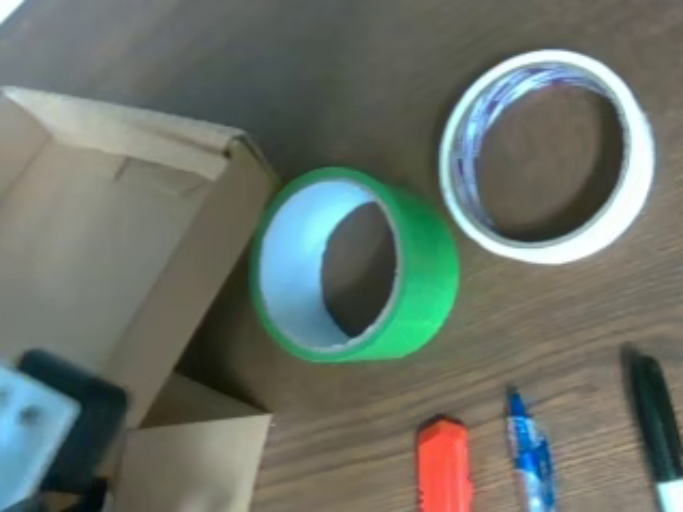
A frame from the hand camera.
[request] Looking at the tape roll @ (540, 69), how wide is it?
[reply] Just about 9.2 centimetres.
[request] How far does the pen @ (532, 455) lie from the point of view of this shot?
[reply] Roughly 30.9 centimetres.
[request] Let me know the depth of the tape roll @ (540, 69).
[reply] Looks like 31.1 centimetres.
